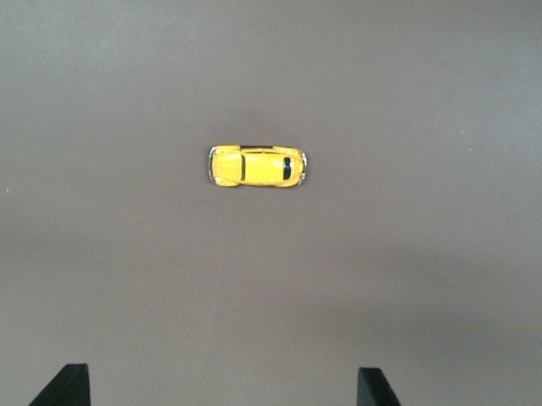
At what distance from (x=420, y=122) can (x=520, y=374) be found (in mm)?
357

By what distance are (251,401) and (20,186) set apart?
404 mm

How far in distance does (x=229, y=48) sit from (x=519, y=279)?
451 mm

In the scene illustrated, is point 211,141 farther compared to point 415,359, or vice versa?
point 415,359

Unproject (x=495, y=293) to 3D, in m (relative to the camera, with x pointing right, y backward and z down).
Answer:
(0.281, -0.575, 0.114)

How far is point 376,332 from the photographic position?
0.58 metres

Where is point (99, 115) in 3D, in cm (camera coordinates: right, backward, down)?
(-20.2, -53.1, -10.2)

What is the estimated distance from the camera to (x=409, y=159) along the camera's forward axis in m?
0.54

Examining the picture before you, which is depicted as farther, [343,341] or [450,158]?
[343,341]

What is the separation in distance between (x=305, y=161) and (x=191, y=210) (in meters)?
0.15

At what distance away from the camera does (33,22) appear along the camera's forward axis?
511mm

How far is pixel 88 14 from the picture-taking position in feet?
1.68

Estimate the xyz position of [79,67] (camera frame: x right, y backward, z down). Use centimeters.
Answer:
(-22.1, -52.1, -15.7)

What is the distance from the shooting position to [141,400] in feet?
1.97

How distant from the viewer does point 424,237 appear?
22.09 inches

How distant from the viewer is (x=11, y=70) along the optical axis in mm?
520

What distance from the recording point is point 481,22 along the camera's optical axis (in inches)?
20.32

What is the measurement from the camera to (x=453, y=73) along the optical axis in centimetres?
52.6

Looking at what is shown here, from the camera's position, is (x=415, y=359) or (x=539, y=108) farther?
(x=415, y=359)

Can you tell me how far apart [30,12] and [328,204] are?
409mm

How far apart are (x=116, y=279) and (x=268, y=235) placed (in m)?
0.20
